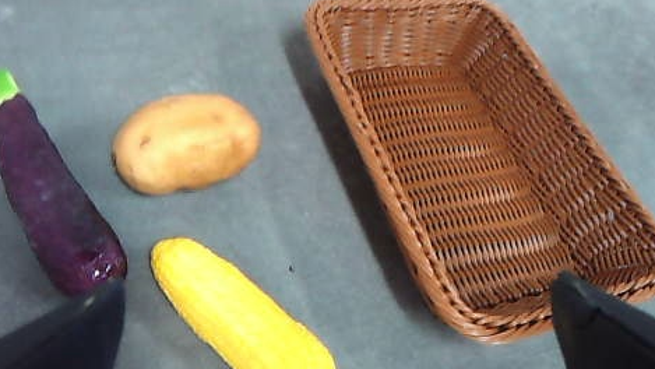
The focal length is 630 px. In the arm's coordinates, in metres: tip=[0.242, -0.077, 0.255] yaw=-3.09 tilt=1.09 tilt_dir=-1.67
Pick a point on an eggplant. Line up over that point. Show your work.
Eggplant: pixel (52, 196)
Where the gripper would land: below the image
Gap right in the image: about -0.112 m
Gap up in the image: about 0.160 m
Image right, in the arm's axes = (cos(yaw), sin(yaw)) = (cos(-3.09), sin(-3.09)) = (-0.999, -0.052)
Image up, in the arm's axes = (-sin(yaw), cos(yaw)) = (0.052, -0.999)
Move = gap right * image right + gap up * image up = -0.112 * (-0.999, -0.052) + 0.160 * (0.052, -0.999) = (0.120, -0.154) m
Goal = tip + move = (0.242, -0.077) + (0.120, -0.154) = (0.362, -0.231) m
Length of the move = sqrt(0.120^2 + (-0.154)^2) = 0.195 m
Lined up before moving (within 0.02 m)? 0.195 >= 0.02, so no
